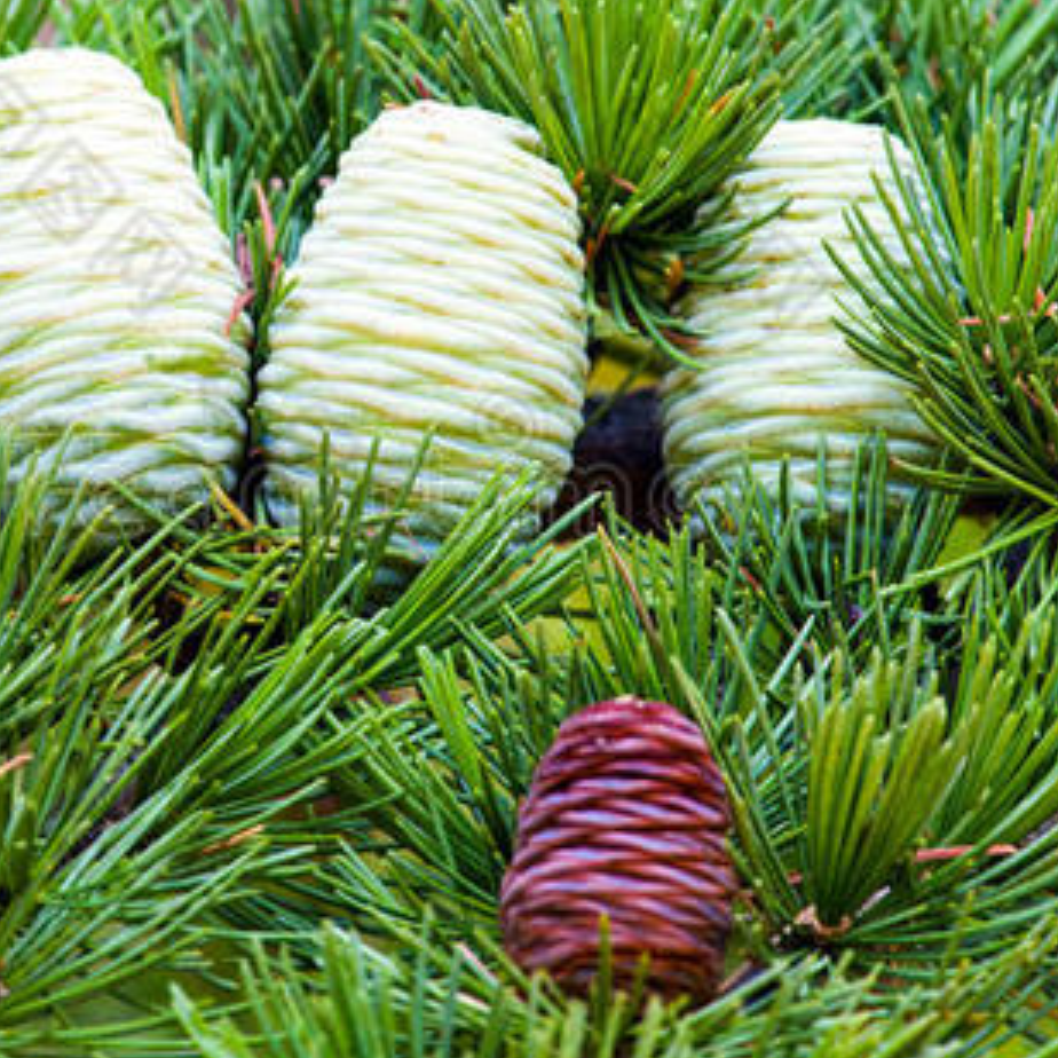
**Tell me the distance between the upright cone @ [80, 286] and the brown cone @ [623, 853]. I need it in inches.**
5.8 in.

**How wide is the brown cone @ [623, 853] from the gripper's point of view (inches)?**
1.6 in.

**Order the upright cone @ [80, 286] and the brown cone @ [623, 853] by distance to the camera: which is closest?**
The brown cone.

